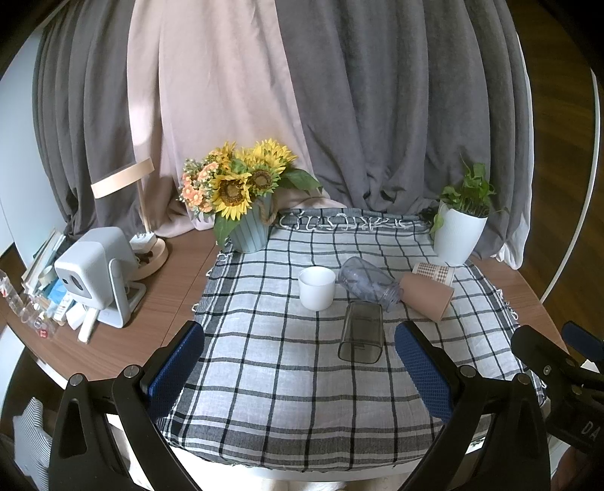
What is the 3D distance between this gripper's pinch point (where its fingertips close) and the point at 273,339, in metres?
0.28

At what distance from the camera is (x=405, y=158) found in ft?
1.68

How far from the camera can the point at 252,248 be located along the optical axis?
589mm

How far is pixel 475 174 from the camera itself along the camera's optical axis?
0.43 meters

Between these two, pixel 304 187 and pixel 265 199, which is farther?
pixel 304 187

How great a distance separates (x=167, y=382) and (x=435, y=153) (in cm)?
74.4

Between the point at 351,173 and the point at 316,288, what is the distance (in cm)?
35.9

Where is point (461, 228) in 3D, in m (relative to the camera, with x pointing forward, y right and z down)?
(0.455, 0.388, -0.067)

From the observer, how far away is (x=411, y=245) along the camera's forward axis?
23.78 inches

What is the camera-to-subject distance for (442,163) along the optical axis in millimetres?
544

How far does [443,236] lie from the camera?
515mm

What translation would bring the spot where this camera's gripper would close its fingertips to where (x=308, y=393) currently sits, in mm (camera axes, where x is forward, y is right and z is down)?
(171, 14, 168)

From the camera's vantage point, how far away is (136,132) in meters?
0.48

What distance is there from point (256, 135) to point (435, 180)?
54.3 centimetres

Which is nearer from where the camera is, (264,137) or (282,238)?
(264,137)

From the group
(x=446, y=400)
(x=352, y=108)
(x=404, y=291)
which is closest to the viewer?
(x=446, y=400)

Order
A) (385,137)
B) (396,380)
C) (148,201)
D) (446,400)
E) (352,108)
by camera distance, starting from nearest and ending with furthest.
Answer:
(446,400)
(396,380)
(352,108)
(385,137)
(148,201)

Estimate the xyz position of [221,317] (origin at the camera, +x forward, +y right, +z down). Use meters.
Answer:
(0.421, -0.151, 0.118)

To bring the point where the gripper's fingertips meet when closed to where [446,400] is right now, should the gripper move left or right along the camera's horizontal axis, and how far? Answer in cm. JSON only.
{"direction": "right", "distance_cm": 5.0}

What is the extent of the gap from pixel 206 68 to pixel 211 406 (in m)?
0.71

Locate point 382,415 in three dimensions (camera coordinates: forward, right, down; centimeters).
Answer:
(26.0, 11.9, 22.8)

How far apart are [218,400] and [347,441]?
0.20 m

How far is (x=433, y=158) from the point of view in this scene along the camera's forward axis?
0.56 m

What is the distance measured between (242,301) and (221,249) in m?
0.21

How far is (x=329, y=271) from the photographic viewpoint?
0.43 m

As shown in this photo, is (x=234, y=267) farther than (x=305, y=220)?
No

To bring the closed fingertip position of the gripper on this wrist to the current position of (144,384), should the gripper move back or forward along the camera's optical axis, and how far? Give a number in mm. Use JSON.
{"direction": "back", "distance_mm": 73}
